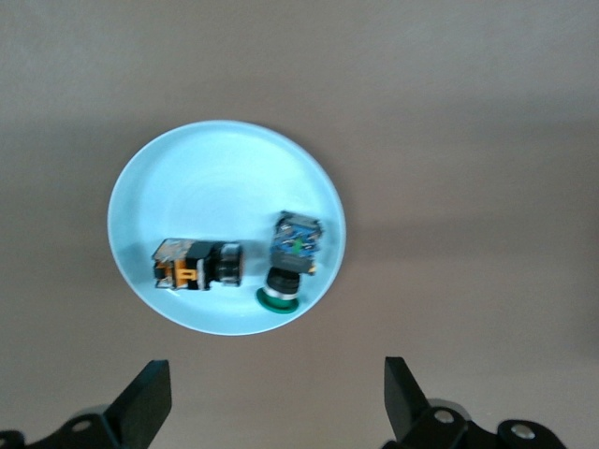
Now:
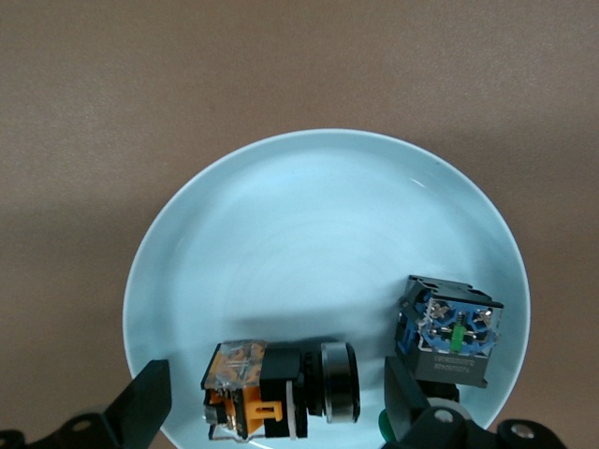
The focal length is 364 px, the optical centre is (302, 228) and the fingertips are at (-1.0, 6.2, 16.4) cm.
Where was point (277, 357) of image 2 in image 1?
[198, 247]
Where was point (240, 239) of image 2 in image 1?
[182, 177]
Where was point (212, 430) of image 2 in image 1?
[158, 283]
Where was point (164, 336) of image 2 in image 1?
[132, 230]
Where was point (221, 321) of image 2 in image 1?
[167, 225]
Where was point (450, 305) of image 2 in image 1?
[294, 228]
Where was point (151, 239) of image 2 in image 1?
[127, 172]
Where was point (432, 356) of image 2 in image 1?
[281, 255]
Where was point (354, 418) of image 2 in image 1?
[237, 285]
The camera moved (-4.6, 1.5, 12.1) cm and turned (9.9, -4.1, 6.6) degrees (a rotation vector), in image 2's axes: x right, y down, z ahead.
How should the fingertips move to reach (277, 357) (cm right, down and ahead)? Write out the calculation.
In image 1: (198, 247)
Lens distortion: small
With the camera's turn undone = (198, 247) rotated by (-9.9, 4.1, -6.6) degrees = (230, 321)
Shift in x = 230 − 277 = -47 px
Pixels from centre = 230 − 302 = -72 px
Depth = (focal length × move right − pixels from centre × move ahead) ÷ shift = (364 × (-4.6) − (-72) × 12.1) ÷ (-47) = (-1674.4 − (-871.2)) ÷ (-47) = -803.2 ÷ (-47) = 17.1 cm
Right of the camera = (x − centre x) × depth ÷ focal length = (277 − 302) × 17.1 ÷ 364 = -1.2 cm
Down from the camera = (y − centre y) × depth ÷ focal length = (357 − 228) × 17.1 ÷ 364 = 6.1 cm
From the fingertips = (right, down, depth) − fingertips = (-1.2, 6.1, 17.1) − (-1.0, 6.2, 16.4) = (-0.2, -0.1, 0.7) cm
Between the fingers? maybe
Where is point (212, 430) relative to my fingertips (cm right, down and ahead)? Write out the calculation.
In image 1: (158, 283)
Lens distortion: small
With the camera's turn undone = (158, 283) rotated by (-9.9, 4.1, -6.6) degrees = (193, 363)
Shift in y = 363 − 430 = -67 px
Pixels from centre = 363 − 228 = 135 px
Depth = (focal length × move down − pixels from centre × move ahead) ÷ shift = (364 × 1.5 − 135 × 12.1) ÷ (-67) = (546 − 1633.5) ÷ (-67) = -1087.5 ÷ (-67) = 16.2 cm
Right of the camera ≈ -4.0 cm
Down from the camera ≈ 9.2 cm
From the fingertips = (right, down, depth) − fingertips = (-4.0, 9.2, 16.2) − (-1.0, 6.2, 16.4) = (-3.0, 3.0, -0.2) cm
Between the fingers? no
